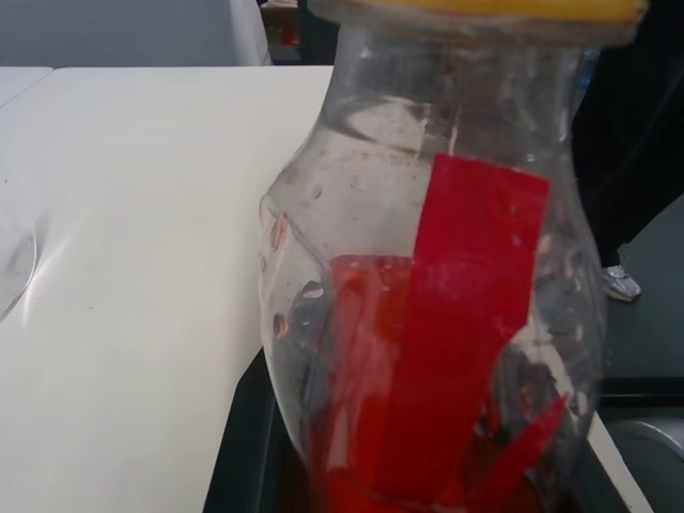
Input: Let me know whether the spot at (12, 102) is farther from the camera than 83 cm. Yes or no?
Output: no
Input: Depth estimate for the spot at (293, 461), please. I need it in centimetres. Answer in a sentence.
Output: The range from the camera to the spot at (293, 461) is 6.3 cm.
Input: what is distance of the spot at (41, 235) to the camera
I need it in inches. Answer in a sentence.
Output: The distance between the lens and the spot at (41, 235) is 9.4 in.
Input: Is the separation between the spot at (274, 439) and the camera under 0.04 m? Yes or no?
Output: no
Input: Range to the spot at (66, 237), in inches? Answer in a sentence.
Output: Relative to the camera, the spot at (66, 237) sits at a depth of 9.5 in.
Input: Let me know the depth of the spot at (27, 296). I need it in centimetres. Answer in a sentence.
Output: The spot at (27, 296) sits 20.7 cm from the camera.
